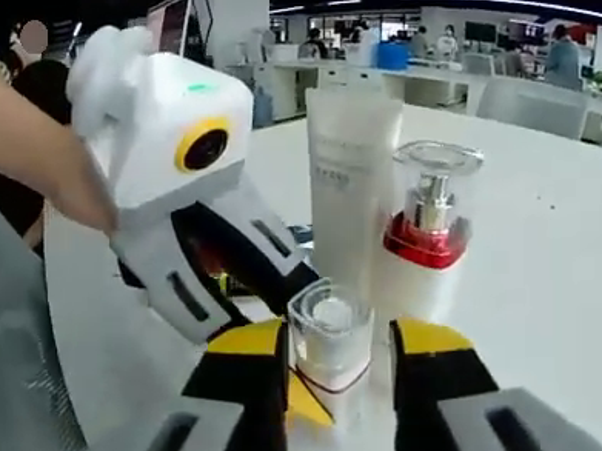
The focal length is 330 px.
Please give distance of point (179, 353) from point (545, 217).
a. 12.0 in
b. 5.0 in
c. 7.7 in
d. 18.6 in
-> d. 18.6 in
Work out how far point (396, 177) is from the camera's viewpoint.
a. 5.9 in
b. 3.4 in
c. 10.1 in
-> a. 5.9 in
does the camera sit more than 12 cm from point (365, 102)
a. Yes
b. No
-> a. Yes
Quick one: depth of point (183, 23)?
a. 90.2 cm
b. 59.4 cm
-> b. 59.4 cm
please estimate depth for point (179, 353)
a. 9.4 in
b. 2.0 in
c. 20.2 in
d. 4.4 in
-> a. 9.4 in
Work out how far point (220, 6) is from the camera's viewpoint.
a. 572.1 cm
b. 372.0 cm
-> b. 372.0 cm
